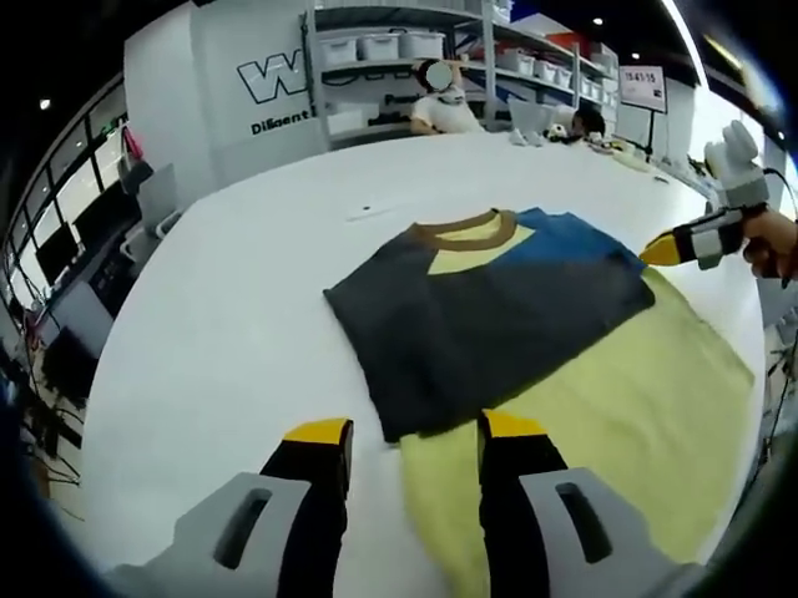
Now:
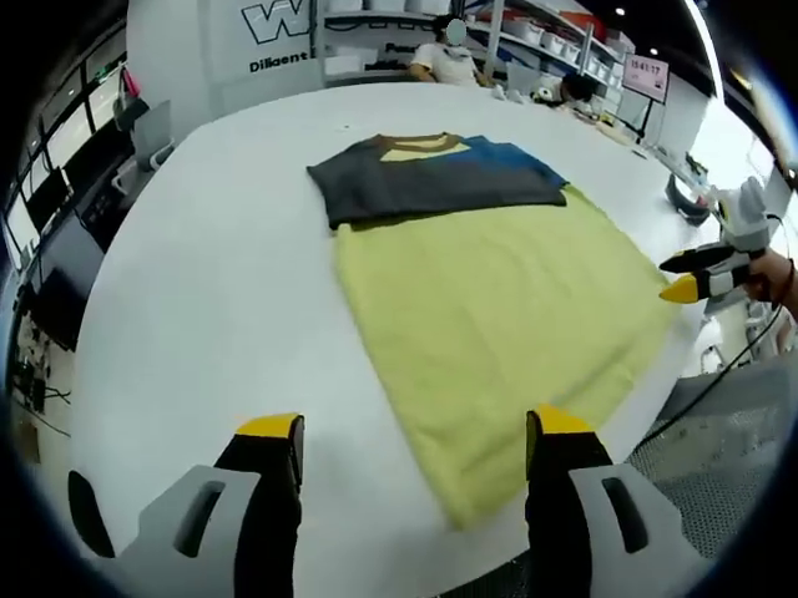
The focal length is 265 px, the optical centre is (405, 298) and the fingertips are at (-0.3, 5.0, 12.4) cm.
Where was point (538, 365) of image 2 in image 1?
out of view
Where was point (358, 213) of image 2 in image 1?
[428, 412]
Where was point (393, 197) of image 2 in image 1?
[474, 363]
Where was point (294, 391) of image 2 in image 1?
out of view
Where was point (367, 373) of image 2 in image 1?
out of view
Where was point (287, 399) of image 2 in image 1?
out of view
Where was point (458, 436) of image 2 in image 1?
out of view
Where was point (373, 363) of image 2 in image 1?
out of view
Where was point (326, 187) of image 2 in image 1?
[356, 334]
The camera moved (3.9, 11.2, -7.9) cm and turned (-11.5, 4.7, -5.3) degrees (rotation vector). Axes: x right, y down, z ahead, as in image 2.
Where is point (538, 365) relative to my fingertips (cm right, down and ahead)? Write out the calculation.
In image 1: out of view, so can't triangulate
Depth ~ 16.1 cm
Right of the camera ~ 9.1 cm
Down from the camera ~ 4.6 cm
From the fingertips = (right, down, depth) - fingertips = (9.1, 4.6, 16.1) - (-0.3, 5.0, 12.4) = (9.4, -0.4, 3.7) cm
Would the fingertips close on that exact spot? no
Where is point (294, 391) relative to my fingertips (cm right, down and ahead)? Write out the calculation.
In image 1: out of view, so can't triangulate
Depth ~ 14.7 cm
Right of the camera ~ -6.8 cm
Down from the camera ~ 5.8 cm
From the fingertips = (right, down, depth) - fingertips = (-6.8, 5.8, 14.7) - (-0.3, 5.0, 12.4) = (-6.5, 0.8, 2.3) cm
Would the fingertips close on that exact spot? no
